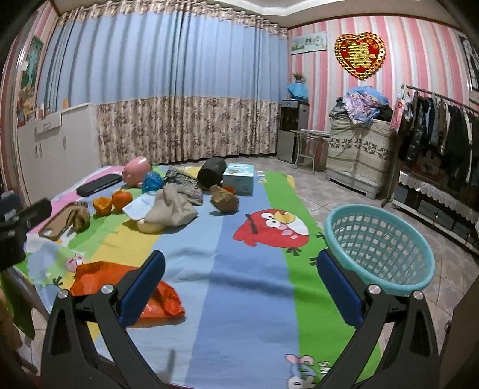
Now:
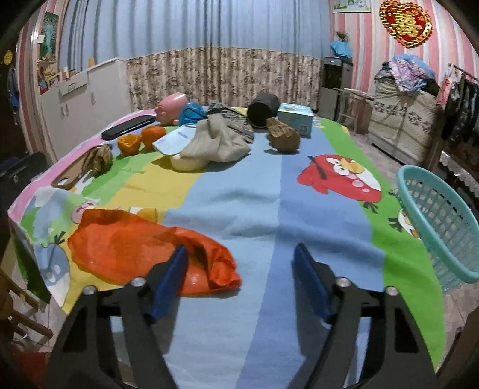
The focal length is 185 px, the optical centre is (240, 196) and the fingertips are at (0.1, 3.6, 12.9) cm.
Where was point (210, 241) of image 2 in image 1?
[163, 284]
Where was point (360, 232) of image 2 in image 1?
[278, 273]
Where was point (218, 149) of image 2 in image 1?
[171, 215]
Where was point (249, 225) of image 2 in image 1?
[191, 273]
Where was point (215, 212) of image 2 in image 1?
[168, 265]
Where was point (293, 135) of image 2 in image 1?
[232, 198]
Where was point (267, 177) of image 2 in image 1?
[208, 236]
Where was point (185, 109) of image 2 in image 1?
[146, 179]
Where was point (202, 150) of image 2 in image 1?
[160, 216]
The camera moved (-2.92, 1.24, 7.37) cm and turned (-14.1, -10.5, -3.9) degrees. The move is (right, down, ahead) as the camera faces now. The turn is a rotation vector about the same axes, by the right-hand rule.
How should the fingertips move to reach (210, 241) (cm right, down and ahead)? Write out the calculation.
In image 1: (163, 284)
Lens distortion: too large to triangulate
Estimated depth ≈ 11.9 cm
Right of the camera = (x - centre x) * depth / focal length = (210 - 240) * 11.9 / 185 = -1.9 cm
Down from the camera = (y - centre y) * depth / focal length = (241 - 196) * 11.9 / 185 = 2.9 cm
Offset = (right, down, depth) - fingertips = (-1.9, 2.9, 11.9) - (0.1, 3.6, 12.9) = (-2.0, -0.7, -1.0) cm
Between the fingers? maybe
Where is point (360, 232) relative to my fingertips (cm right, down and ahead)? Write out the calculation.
In image 1: (278, 273)
Lens distortion: too large to triangulate
Estimated depth ≈ 14.0 cm
Right of the camera ≈ 11.0 cm
Down from the camera ≈ 3.3 cm
Offset = (right, down, depth) - fingertips = (11.0, 3.3, 14.0) - (0.1, 3.6, 12.9) = (10.9, -0.3, 1.1) cm
Between the fingers? no
